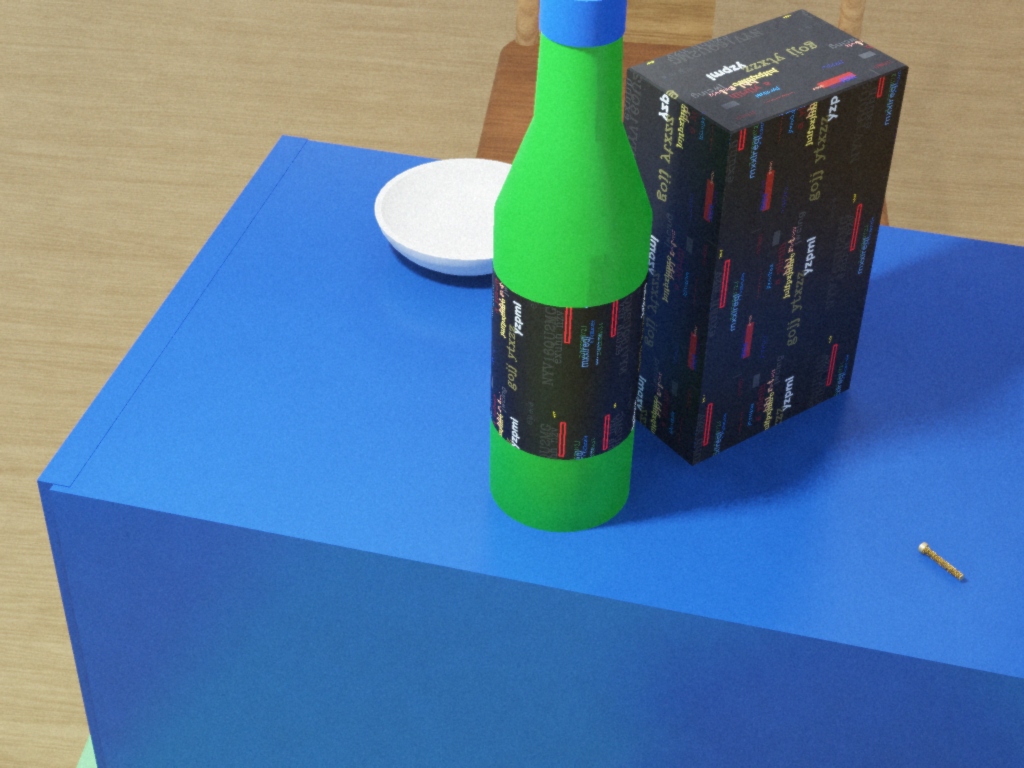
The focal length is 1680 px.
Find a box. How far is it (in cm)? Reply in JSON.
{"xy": [757, 223], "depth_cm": 66.5}
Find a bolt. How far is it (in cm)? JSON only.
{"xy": [940, 560], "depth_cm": 68.3}
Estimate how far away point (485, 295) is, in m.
0.83
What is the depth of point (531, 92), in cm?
193.3
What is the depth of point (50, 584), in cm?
194.3
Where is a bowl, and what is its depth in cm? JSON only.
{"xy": [444, 214], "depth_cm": 87.4}
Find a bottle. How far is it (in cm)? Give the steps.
Position in the image: (569, 285)
Opposite edges: (492, 264), (647, 267)
Size in pixels = √((647 - 492)² + (267 - 264)²) = 155 px
Actual size ≈ 5.8 cm
Depth = focal length × actual size / size in pixels = 1680 × 5.8 / 155 = 62.9 cm
